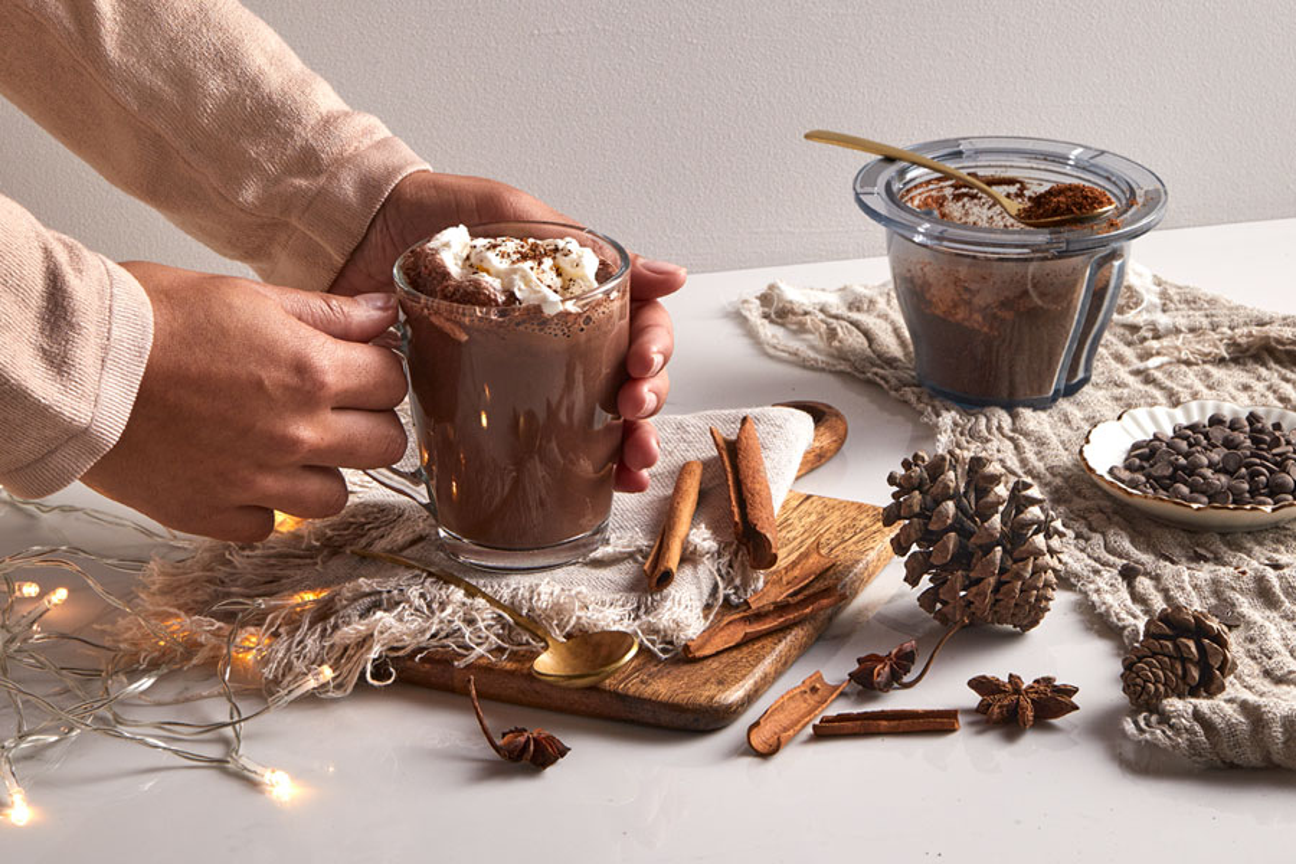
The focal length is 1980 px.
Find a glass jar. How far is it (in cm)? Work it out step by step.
Pixel: (1008, 272)
Endpoints: (916, 367), (1118, 157)
Span in the image = √((1118 − 916)² + (367 − 157)²) = 291 px
Physical span ≈ 13.1 cm
Depth = focal length × physical span ÷ span in the image = 1980 × 13.1 ÷ 291 = 89.1 cm
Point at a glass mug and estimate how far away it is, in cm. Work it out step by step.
Pixel: (517, 412)
Endpoints: (509, 568), (529, 222)
Span in the image = √((529 − 509)² + (568 − 222)²) = 347 px
Physical span ≈ 12.8 cm
Depth = focal length × physical span ÷ span in the image = 1980 × 12.8 ÷ 347 = 73.0 cm
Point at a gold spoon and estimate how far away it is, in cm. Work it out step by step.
Pixel: (949, 173)
Endpoints: (811, 130), (1105, 213)
Span in the image = √((1105 − 811)² + (213 − 130)²) = 305 px
Physical span ≈ 14.0 cm
Depth = focal length × physical span ÷ span in the image = 1980 × 14.0 ÷ 305 = 90.9 cm
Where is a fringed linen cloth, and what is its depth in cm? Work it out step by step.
Pixel: (416, 609)
Endpoints: (117, 638), (785, 494)
Span in the image = √((785 − 117)² + (638 − 494)²) = 683 px
Physical span ≈ 25.5 cm
Depth = focal length × physical span ÷ span in the image = 1980 × 25.5 ÷ 683 = 73.9 cm
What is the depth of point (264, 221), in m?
0.854
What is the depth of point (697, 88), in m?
1.128
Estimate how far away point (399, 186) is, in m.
0.845
